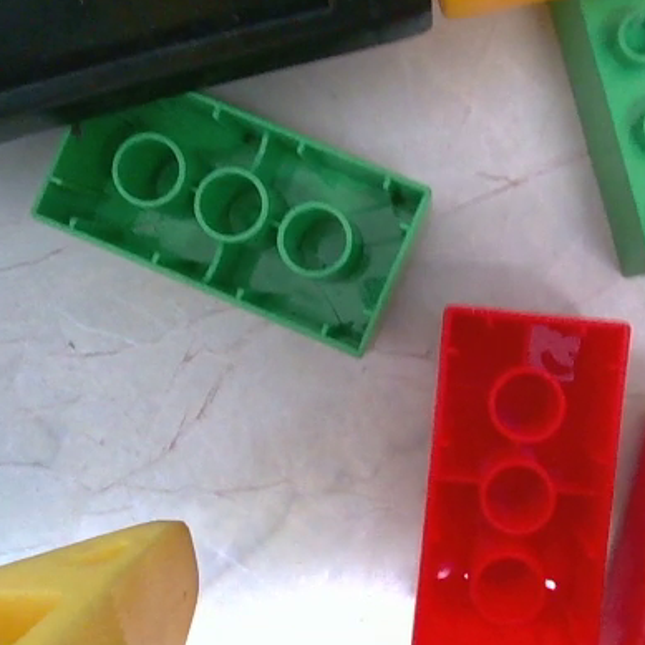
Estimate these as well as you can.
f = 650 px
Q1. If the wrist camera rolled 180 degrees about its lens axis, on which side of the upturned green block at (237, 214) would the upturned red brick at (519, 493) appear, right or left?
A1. left

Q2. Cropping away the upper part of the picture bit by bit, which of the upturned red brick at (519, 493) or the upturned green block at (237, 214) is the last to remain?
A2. the upturned red brick

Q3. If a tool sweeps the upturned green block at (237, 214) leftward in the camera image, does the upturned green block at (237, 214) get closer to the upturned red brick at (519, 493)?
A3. no

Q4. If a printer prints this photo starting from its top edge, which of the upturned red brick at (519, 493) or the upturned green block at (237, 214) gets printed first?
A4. the upturned green block

